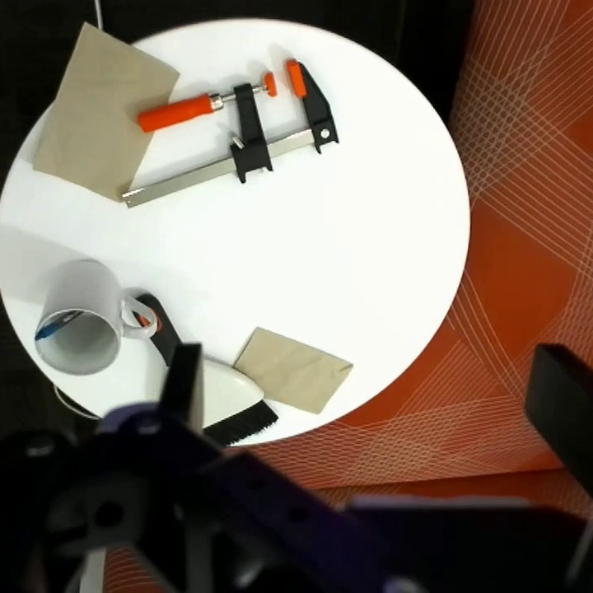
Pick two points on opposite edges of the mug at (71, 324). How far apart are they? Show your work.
Physical span: about 12.1 cm
Edge pixels: (37, 351), (121, 288)
Apparent span = sqrt((121 - 37)^2 + (351 - 288)^2) = 105 px
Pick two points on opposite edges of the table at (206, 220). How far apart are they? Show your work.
Physical span: about 59.3 cm
Edge pixels: (7, 180), (462, 273)
Apparent span = sqrt((462 - 7)^2 + (273 - 180)^2) = 464 px
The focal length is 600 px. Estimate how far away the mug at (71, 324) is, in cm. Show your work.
Depth = focal length * physical span / apparent span = 600 * 12.1 / 105 = 69.1 cm
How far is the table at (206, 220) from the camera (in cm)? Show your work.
Depth = focal length * physical span / apparent span = 600 * 59.3 / 464 = 76.7 cm
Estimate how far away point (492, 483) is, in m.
1.419
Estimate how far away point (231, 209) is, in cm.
72.9
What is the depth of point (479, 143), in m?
1.048
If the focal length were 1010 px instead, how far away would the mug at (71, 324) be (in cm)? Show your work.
Depth = focal length * physical span / apparent span = 1010 * 12.1 / 105 = 116.4 cm
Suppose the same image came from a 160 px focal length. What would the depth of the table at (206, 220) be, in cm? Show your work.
Depth = focal length * physical span / apparent span = 160 * 59.3 / 464 = 20.4 cm
